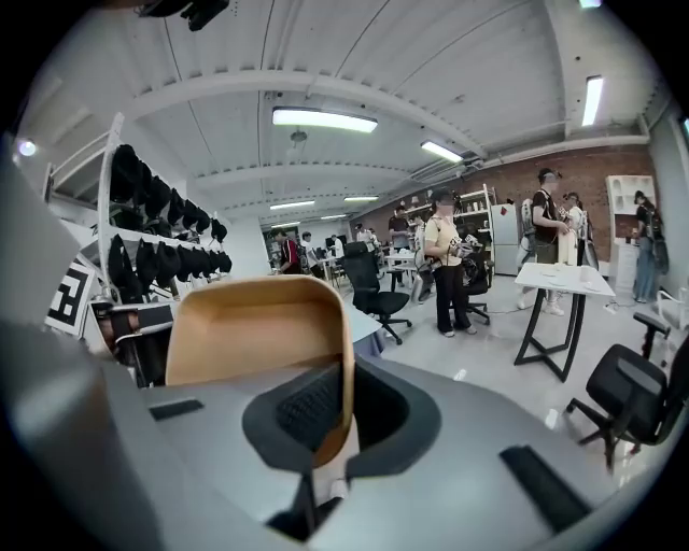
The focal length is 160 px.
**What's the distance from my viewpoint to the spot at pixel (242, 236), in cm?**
531.9 cm

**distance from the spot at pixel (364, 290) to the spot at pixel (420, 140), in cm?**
312.8 cm

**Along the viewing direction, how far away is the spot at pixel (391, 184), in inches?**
184.7 in

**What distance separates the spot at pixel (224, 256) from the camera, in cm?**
177.7 cm

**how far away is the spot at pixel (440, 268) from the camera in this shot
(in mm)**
1441 mm

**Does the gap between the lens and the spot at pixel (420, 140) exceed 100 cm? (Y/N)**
Y

